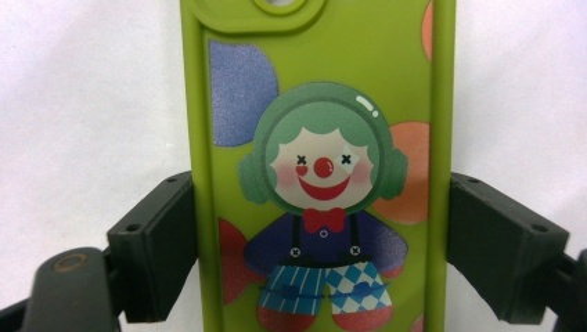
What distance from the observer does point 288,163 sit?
0.261ft

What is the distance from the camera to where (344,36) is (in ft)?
0.25

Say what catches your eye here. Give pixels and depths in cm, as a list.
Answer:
- green phone case (319, 104): 7.7 cm

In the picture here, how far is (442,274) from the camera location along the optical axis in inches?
3.32

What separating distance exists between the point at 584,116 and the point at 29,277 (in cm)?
19.8

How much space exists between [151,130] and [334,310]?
80 mm

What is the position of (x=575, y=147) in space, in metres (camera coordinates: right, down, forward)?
(0.096, -0.007, 0.102)

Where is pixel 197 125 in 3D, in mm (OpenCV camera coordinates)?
(-25, -11, 78)

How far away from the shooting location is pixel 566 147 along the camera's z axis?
10.2 centimetres

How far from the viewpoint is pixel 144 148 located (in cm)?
10.0

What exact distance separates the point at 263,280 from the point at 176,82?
0.07 m

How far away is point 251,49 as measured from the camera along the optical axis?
0.08 metres

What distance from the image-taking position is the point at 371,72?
0.252 ft

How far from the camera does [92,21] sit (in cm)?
9.5

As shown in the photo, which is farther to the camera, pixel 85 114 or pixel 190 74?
pixel 85 114

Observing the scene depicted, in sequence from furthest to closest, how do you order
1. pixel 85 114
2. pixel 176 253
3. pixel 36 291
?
pixel 85 114 → pixel 176 253 → pixel 36 291

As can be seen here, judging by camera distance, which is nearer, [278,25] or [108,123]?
[278,25]

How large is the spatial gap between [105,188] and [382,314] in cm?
9.7
